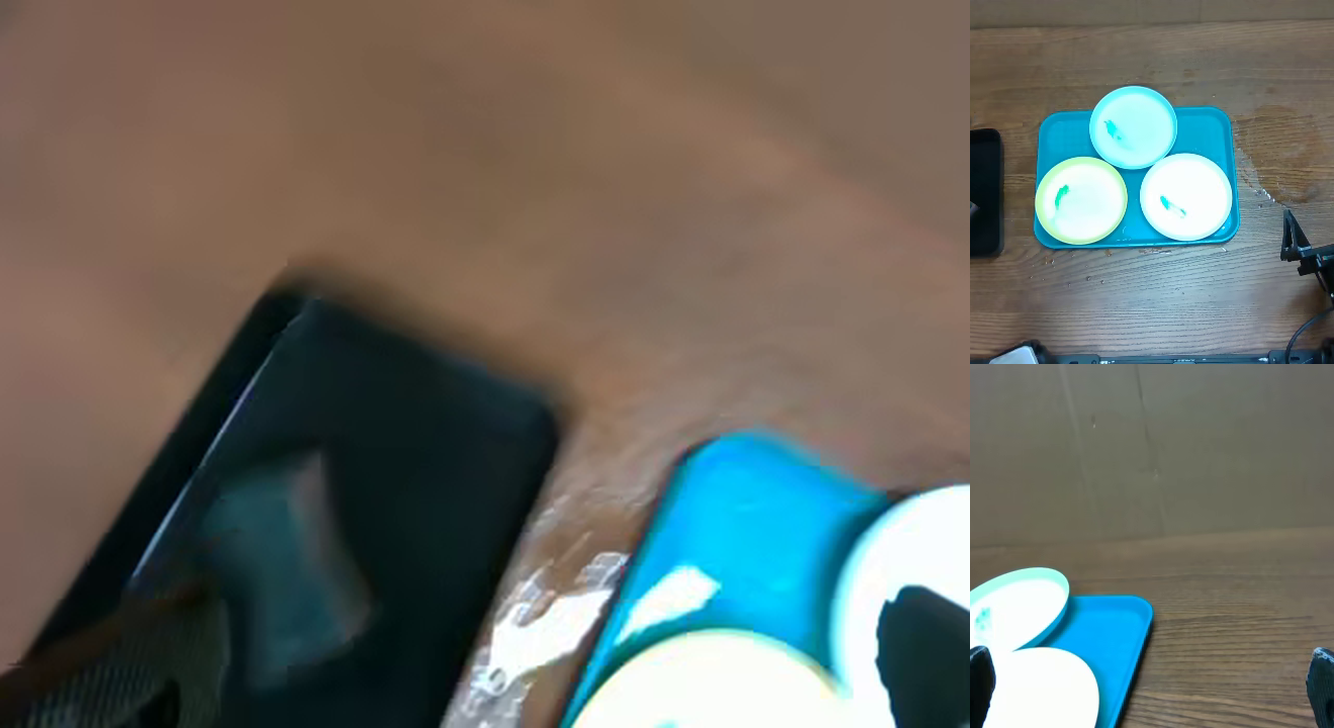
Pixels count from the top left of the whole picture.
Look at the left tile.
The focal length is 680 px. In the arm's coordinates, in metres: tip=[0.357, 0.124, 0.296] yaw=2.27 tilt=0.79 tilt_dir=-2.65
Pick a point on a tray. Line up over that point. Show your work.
Tray: pixel (742, 523)
Going straight down, the gripper lands at: (443, 597)
Offset right in the picture ≈ 0.179 m
Offset up in the picture ≈ 0.045 m
Picture right, in the arm's axes = (cos(yaw), sin(yaw)) = (cos(2.27), sin(2.27)) = (-0.644, 0.765)
Picture up, in the arm's axes = (-sin(yaw), cos(yaw)) = (-0.765, -0.644)
Move = offset right × picture right + offset up × picture up = 0.179 × (-0.644, 0.765) + 0.045 × (-0.765, -0.644) = (-0.150, 0.108) m
Target = tip + move = (0.357, 0.124) + (-0.150, 0.108) = (0.207, 0.232) m
Distance to move = √((-0.150)² + 0.108²) = 0.185 m
Lined up before the move (within 0.02 m)? 0.185 ≥ 0.02, so no
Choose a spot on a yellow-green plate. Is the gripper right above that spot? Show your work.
Yellow-green plate: pixel (700, 697)
Going straight down, the gripper lands at: (443, 597)
Offset right in the picture ≈ 0.146 m
Offset up in the picture ≈ -0.053 m
Picture right, in the arm's axes = (cos(yaw), sin(yaw)) = (cos(2.27), sin(2.27)) = (-0.644, 0.765)
Picture up, in the arm's axes = (-sin(yaw), cos(yaw)) = (-0.765, -0.644)
Move = offset right × picture right + offset up × picture up = 0.146 × (-0.644, 0.765) + (-0.053) × (-0.765, -0.644) = (-0.053, 0.146) m
Target = tip + move = (0.357, 0.124) + (-0.053, 0.146) = (0.304, 0.270) m
Distance to move = √((-0.053)² + 0.146²) = 0.155 m
Lined up (within 0.02 m)? 0.155 ≥ 0.02, so no
